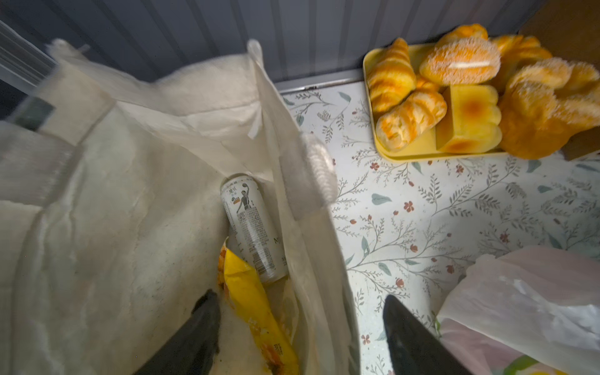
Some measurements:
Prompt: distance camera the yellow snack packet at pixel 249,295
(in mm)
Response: 216 mm.

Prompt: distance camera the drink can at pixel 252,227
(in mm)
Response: 288 mm.

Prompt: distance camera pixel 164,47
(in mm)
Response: 337 mm.

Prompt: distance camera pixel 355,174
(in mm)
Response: 357 mm.

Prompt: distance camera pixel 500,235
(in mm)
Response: 319 mm.

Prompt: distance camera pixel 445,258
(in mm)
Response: 315 mm.

